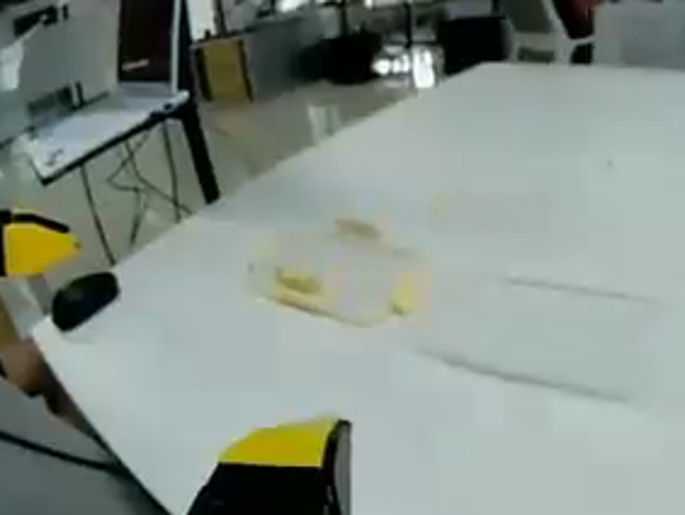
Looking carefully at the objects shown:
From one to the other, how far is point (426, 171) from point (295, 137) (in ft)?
10.786

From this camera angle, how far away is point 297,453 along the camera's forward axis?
0.099 m

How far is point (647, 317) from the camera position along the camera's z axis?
1.100ft

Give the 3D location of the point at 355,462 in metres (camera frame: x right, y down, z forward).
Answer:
(0.001, 0.128, 0.309)

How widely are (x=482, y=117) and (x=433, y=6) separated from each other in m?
5.000

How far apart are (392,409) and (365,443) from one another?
32 mm

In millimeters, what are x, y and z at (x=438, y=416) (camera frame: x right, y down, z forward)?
(57, 104, 323)

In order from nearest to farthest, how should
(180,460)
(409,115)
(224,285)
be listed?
(180,460), (224,285), (409,115)

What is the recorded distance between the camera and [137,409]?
0.402m

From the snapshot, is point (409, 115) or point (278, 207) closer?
point (278, 207)

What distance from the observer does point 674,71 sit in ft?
2.942

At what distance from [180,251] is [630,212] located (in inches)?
20.94

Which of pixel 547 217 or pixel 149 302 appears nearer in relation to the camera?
pixel 547 217

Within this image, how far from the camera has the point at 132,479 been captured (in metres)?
0.340

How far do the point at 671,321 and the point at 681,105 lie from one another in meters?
0.598

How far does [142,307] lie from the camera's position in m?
0.542

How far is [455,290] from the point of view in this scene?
1.421 ft

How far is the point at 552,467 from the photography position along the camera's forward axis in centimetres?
26.1

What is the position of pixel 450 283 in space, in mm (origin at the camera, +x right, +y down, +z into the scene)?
(94, 22, 443)

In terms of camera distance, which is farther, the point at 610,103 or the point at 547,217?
the point at 610,103

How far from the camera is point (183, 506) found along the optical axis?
30.9 cm

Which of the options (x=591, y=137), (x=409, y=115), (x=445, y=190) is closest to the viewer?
(x=445, y=190)

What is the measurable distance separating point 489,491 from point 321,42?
18.365 ft
